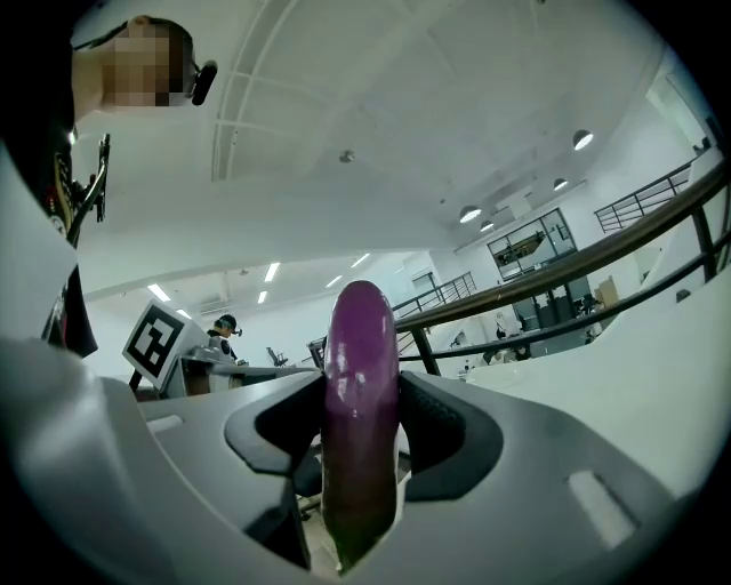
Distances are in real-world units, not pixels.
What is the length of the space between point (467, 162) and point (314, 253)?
375.5cm

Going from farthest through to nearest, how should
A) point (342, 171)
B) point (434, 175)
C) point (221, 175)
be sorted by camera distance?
point (434, 175) > point (342, 171) > point (221, 175)

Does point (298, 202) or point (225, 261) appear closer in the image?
point (225, 261)

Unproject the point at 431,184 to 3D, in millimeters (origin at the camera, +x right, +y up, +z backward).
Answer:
(1452, 2321, -3317)

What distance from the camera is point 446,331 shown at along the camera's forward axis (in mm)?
3616

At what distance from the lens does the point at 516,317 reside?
5.516m

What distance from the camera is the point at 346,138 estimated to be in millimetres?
1952

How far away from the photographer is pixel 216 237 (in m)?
1.630

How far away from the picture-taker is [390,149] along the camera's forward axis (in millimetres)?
2310

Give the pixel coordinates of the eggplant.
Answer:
(360, 377)

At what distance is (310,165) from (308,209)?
0.663 metres

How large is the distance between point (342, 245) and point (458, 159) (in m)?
3.037

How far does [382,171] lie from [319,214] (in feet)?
4.493

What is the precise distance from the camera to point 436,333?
353.9cm

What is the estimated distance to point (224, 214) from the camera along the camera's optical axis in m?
1.715

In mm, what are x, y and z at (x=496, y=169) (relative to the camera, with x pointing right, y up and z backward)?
(3301, 3031, -3189)

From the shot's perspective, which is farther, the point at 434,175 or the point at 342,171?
the point at 434,175

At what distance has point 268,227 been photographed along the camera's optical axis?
6.758 ft
